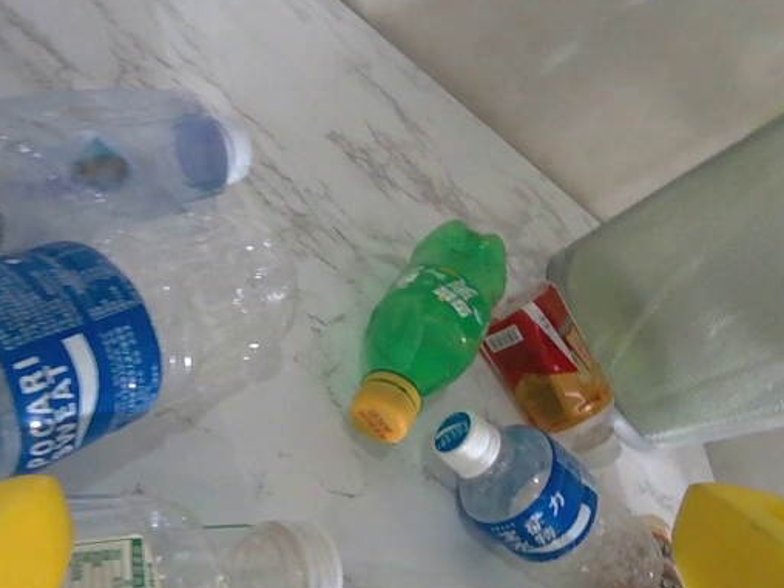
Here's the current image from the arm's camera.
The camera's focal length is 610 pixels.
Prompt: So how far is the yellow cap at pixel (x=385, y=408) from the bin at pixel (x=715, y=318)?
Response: 295 mm

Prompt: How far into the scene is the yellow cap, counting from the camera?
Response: 279 mm

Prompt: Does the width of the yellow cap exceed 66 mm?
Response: no

